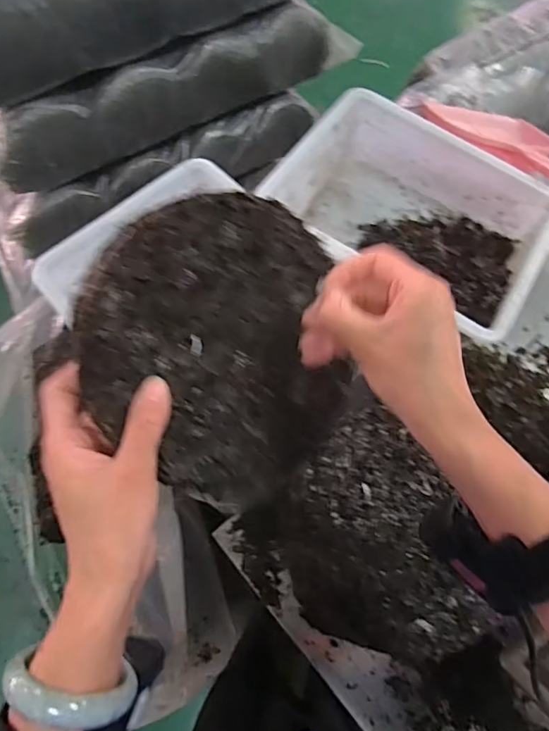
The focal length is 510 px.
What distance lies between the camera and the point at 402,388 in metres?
0.281

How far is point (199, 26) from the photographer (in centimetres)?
100.8

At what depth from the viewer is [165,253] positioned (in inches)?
13.19

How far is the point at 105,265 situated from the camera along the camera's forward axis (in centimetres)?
32.1

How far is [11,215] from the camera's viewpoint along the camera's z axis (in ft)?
3.910

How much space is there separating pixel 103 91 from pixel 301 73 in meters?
0.508

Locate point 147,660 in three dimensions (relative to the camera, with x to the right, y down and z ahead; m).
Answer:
(-0.082, 0.195, 0.373)

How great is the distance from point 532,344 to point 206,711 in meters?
0.771

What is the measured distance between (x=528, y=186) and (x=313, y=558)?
1.925 feet

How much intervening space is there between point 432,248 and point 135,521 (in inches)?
23.31

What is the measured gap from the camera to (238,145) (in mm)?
1273

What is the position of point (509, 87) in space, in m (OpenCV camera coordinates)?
(0.520, -0.615, 1.032)

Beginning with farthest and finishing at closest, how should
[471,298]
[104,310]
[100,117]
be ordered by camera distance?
[100,117] → [471,298] → [104,310]

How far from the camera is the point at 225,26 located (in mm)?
1055

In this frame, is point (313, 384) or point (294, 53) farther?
point (294, 53)

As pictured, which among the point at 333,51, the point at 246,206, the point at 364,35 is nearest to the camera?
the point at 246,206

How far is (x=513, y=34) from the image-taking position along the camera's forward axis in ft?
3.527

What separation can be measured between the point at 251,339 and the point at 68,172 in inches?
36.32

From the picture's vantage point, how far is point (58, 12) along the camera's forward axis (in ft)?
2.806

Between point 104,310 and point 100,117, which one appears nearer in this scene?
point 104,310

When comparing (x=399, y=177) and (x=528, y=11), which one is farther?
(x=528, y=11)

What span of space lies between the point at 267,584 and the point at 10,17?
96.9 cm

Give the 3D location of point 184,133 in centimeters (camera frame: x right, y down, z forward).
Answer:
(-22.0, -57.4, 123.7)
